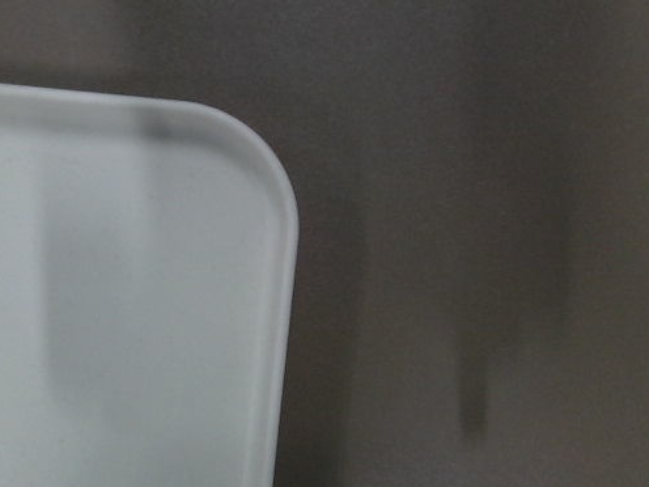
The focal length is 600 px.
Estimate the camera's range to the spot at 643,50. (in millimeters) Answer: 183 mm
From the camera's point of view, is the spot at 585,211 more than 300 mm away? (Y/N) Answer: N
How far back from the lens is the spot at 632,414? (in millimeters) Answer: 192 mm
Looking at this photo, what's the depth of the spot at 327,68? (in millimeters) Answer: 180 mm
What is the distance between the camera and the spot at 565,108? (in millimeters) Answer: 184 mm
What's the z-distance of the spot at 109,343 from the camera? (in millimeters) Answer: 183 mm
